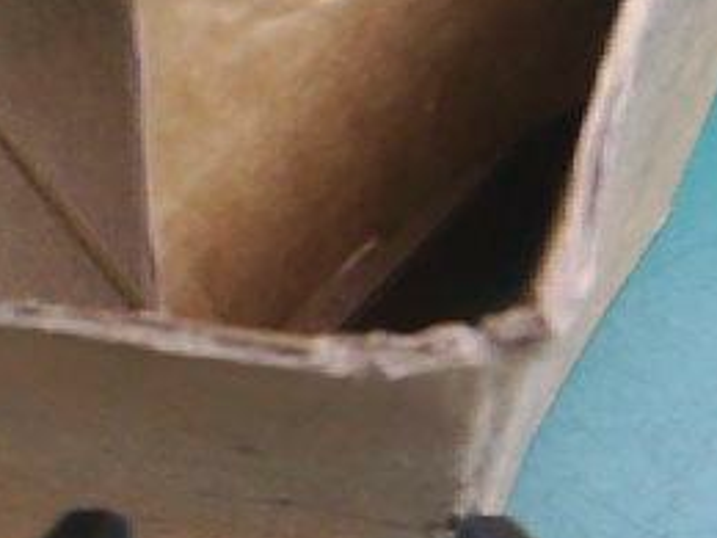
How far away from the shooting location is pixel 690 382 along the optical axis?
0.281 metres

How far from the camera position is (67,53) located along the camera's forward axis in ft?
0.992

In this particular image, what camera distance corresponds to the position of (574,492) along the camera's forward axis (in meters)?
0.271

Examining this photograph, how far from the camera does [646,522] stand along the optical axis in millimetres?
270

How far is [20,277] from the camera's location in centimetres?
28.2
